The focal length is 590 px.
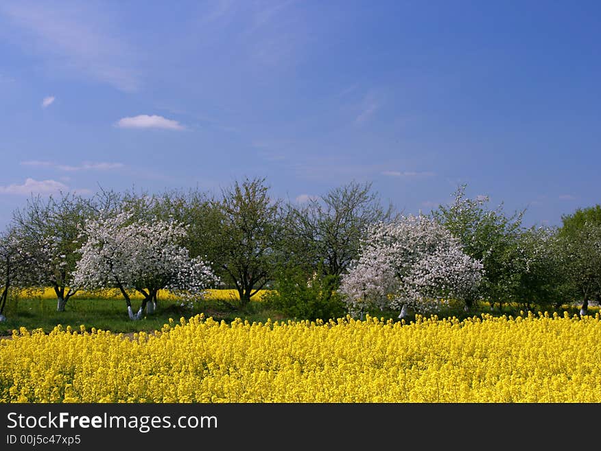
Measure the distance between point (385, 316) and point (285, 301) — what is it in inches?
201

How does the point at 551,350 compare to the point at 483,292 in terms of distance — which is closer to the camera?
the point at 551,350

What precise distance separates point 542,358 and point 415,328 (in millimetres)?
5175

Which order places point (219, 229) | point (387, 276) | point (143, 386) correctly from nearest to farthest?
point (143, 386) → point (387, 276) → point (219, 229)

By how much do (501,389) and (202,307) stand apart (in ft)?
63.7

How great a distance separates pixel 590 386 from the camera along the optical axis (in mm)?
10135

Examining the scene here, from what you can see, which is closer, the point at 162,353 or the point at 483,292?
the point at 162,353

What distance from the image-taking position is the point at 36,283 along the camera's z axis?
2567cm

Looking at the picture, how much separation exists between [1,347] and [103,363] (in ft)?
9.38

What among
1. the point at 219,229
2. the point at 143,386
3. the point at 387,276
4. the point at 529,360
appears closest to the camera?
the point at 143,386

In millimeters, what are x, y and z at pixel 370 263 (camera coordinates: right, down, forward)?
(2891, 1552, 24106)

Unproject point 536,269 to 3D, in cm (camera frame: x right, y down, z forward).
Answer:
(1155, 215, 2866)

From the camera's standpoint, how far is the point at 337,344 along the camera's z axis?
1326 cm

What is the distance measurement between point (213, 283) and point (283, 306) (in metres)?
8.81

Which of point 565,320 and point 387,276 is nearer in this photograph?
point 565,320

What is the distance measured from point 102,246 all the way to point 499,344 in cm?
1772

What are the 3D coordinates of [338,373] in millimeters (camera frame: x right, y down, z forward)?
(689, 2681, 10608)

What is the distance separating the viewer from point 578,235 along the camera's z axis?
1269 inches

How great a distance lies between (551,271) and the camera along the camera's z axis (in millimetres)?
29110

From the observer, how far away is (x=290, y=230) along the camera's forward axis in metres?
30.6

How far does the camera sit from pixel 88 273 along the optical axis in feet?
79.9

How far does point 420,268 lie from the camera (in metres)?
24.5
